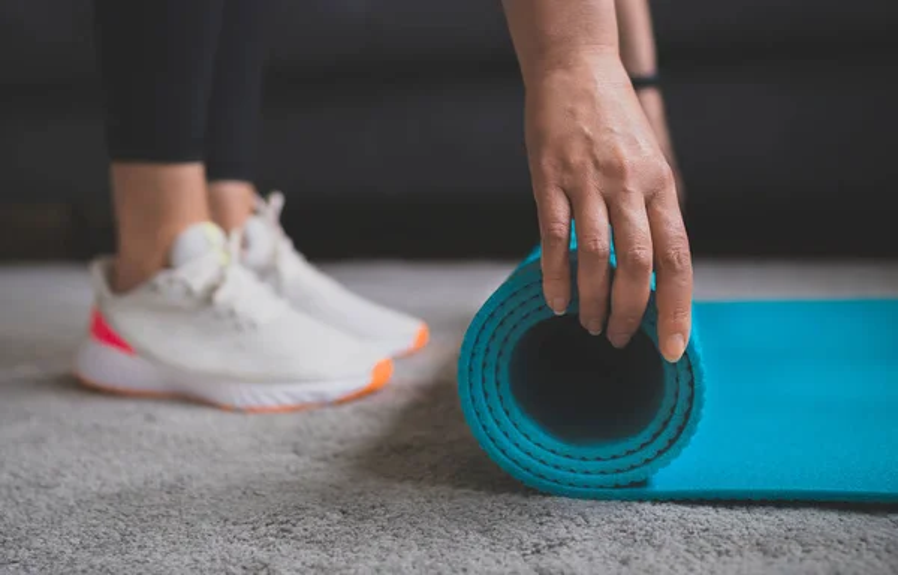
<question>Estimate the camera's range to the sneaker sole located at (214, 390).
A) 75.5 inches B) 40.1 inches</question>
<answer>B) 40.1 inches</answer>
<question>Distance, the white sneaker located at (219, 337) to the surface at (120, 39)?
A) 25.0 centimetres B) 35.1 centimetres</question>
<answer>A) 25.0 centimetres</answer>
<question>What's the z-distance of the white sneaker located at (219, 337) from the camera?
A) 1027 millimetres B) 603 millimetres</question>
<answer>A) 1027 millimetres</answer>
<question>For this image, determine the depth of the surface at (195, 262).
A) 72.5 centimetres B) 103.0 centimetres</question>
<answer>B) 103.0 centimetres</answer>
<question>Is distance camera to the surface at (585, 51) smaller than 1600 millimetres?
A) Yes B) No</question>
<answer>A) Yes</answer>
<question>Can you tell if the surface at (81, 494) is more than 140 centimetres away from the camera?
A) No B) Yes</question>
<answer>A) No</answer>
